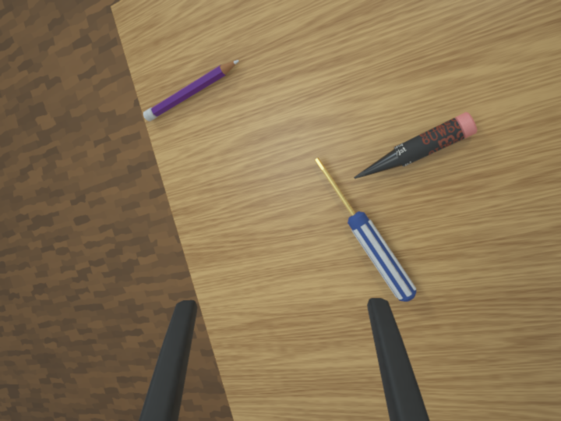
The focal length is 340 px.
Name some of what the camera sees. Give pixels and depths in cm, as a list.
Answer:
- marker [425, 144]: 23.8 cm
- screwdriver [375, 248]: 26.3 cm
- pencil [188, 90]: 29.9 cm

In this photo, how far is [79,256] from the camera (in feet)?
5.525

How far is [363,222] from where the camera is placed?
0.264m

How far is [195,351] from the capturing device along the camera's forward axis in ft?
5.090

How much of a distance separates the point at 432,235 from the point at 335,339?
0.415ft

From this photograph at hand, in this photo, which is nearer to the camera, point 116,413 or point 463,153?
point 463,153

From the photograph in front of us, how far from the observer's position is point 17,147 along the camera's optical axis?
168.3cm

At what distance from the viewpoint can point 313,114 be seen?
0.906 feet

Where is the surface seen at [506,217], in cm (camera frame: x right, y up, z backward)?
(16.3, -0.5, -24.5)

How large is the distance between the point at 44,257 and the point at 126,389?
80.6 cm

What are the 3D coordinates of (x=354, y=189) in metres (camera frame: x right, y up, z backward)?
(0.060, 0.017, -0.277)

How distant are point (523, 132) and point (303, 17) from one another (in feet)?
0.590

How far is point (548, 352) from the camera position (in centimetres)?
25.2

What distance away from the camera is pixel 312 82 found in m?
0.272

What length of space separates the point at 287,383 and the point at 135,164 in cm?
134.2

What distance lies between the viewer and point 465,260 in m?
0.259

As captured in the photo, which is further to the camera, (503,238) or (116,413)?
(116,413)

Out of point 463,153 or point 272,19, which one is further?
point 272,19
